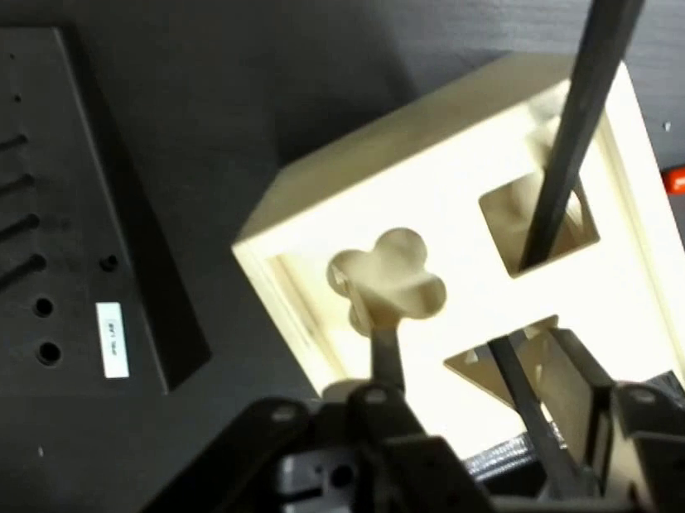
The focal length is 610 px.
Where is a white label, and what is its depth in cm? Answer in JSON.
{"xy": [109, 311], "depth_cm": 32.6}
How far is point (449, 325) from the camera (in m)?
0.228
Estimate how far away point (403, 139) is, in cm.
23.6
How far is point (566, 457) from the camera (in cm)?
23.1
